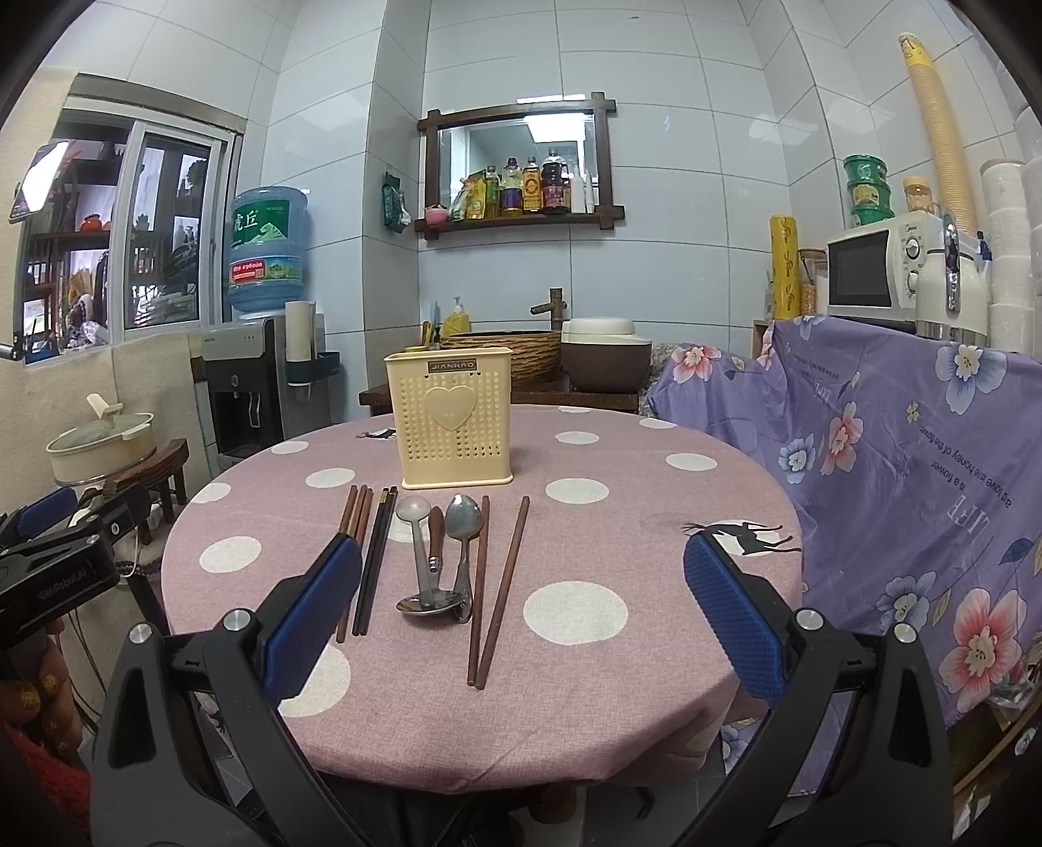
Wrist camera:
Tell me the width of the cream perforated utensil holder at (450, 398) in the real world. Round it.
About 5 inches
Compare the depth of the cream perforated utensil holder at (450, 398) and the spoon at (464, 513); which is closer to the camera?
The spoon
